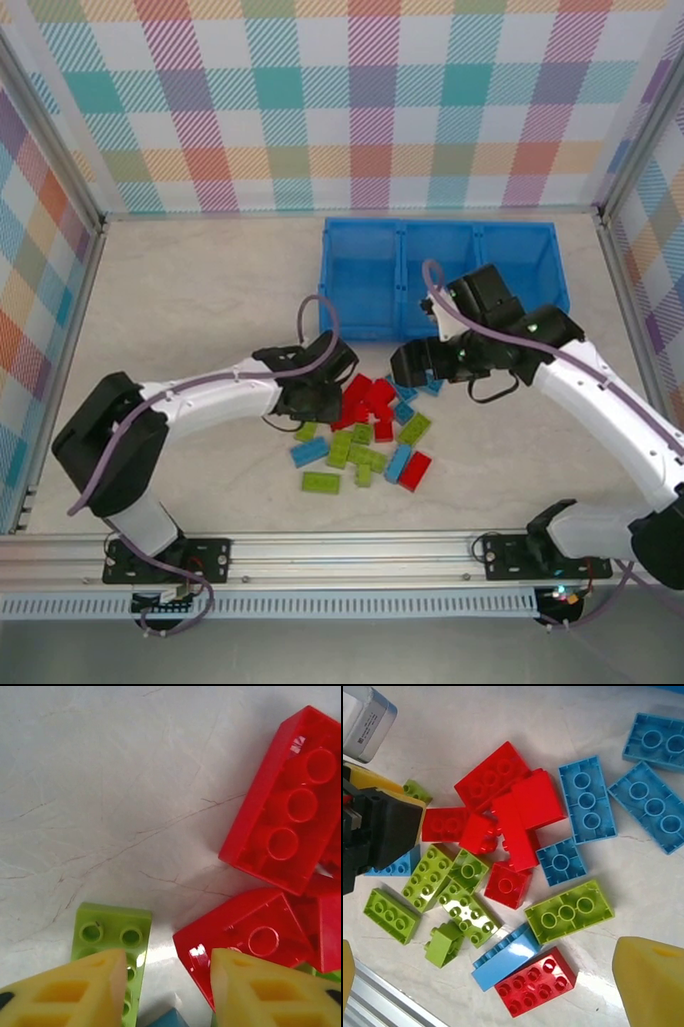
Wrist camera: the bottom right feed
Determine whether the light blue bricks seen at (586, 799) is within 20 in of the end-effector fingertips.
yep

